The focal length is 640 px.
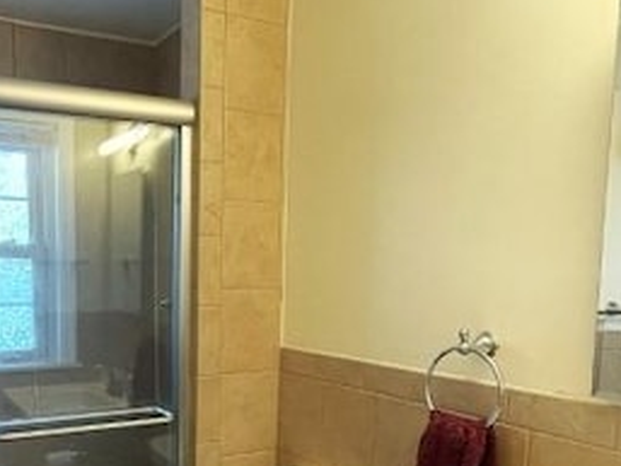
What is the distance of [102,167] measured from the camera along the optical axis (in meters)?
1.84

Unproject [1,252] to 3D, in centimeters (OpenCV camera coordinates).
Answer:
(-89, 5, 170)

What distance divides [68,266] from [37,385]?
368mm

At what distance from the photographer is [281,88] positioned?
1.94 m

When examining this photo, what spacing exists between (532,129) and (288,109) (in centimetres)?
75

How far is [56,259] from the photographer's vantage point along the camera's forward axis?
5.86ft

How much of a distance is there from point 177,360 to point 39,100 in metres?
0.80

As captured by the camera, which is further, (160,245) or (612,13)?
(160,245)

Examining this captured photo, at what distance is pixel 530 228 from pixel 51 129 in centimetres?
121

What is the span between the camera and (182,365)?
1.78 metres

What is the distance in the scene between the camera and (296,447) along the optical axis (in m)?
1.81

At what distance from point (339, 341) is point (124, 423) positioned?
698 mm

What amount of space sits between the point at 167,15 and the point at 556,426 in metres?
1.92

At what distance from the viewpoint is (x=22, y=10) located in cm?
227

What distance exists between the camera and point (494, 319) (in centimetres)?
140

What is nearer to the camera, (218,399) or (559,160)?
(559,160)

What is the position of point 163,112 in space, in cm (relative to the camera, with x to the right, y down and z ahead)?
(-41, -32, 175)

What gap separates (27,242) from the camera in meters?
1.73

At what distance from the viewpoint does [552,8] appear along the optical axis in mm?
1386

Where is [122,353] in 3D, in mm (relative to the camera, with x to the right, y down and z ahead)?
(-585, 371, 1855)

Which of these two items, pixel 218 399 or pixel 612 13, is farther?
pixel 218 399
